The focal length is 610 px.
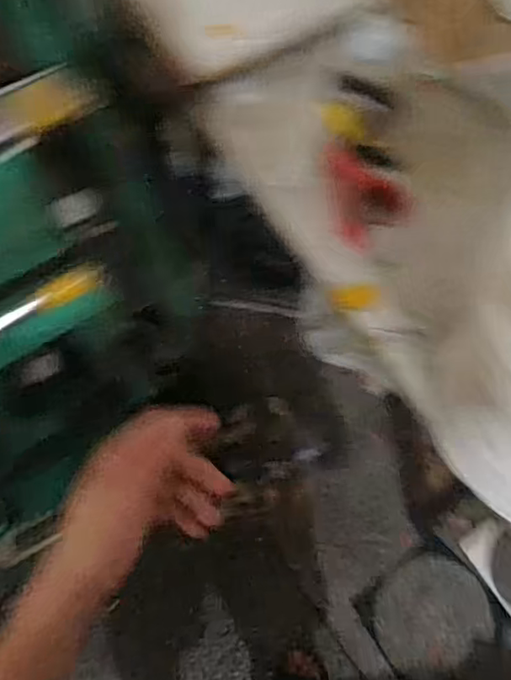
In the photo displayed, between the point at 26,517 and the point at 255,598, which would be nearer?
the point at 26,517

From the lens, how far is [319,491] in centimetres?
146.6

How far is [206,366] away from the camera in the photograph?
1432 millimetres

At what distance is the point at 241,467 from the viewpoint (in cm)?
146.5

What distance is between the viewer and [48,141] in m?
1.122

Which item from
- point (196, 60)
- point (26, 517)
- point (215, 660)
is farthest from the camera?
point (215, 660)

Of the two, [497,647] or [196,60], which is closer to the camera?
[196,60]

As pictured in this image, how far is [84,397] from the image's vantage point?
4.193ft

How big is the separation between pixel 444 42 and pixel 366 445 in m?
0.890

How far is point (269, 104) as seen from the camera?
1027 millimetres

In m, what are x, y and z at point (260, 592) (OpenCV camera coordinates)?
(0.012, 0.570, 1.419)

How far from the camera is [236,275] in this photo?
143.5cm

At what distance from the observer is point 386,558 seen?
142.7cm

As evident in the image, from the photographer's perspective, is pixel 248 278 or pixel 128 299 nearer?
pixel 128 299

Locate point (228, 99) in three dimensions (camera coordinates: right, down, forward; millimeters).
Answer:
(-47, -421, 1055)

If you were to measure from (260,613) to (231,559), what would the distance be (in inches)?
5.21

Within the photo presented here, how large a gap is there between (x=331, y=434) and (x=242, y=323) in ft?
1.119

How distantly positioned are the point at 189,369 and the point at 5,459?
1.389 feet

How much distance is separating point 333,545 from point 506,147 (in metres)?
0.939

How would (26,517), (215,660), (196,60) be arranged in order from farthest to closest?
1. (215,660)
2. (26,517)
3. (196,60)

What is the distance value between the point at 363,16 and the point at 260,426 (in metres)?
0.899

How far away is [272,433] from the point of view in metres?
1.474

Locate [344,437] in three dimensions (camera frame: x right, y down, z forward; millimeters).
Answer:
(214, 231, 1476)
